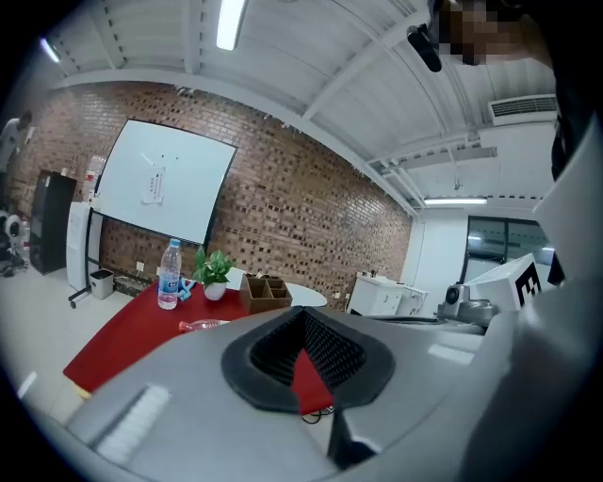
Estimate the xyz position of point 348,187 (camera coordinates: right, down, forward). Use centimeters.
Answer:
(71.8, -78.5, 205.4)

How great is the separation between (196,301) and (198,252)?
0.189m

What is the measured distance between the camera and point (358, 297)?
2184 millimetres

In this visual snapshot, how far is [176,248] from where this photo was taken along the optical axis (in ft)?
1.171

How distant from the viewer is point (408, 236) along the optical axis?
3133mm

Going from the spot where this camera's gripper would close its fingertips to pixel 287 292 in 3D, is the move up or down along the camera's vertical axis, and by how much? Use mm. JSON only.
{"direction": "down", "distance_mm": 194}

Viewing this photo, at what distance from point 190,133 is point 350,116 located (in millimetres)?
1966

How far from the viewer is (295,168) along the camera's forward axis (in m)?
1.654

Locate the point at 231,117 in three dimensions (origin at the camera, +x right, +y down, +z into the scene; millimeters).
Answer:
(-808, -1409, 1242)

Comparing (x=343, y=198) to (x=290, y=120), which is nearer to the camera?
(x=290, y=120)

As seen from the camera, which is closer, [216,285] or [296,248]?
[216,285]

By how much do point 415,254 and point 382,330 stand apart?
13.352ft

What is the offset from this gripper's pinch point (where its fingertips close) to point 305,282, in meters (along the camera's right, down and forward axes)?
(0.052, 0.545, 1.762)

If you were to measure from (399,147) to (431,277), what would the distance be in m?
2.902

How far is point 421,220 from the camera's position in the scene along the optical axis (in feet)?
9.932

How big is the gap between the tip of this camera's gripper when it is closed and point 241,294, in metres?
0.588

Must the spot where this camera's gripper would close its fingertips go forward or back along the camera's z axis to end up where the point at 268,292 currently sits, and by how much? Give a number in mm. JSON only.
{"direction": "forward", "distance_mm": 474}

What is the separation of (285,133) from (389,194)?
2.287 metres

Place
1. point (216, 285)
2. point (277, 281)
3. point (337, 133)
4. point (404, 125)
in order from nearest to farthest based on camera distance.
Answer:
point (216, 285), point (277, 281), point (404, 125), point (337, 133)

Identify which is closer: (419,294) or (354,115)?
(354,115)

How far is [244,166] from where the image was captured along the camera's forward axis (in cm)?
139.4

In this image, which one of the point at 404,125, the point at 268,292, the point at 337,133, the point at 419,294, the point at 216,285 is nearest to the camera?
the point at 216,285

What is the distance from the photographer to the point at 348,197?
6.775ft

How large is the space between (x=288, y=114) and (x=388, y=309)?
3454 mm

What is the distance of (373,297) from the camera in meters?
1.967

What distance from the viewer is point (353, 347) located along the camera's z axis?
0.195ft

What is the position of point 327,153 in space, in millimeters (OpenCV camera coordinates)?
(374, -1220, 1843)
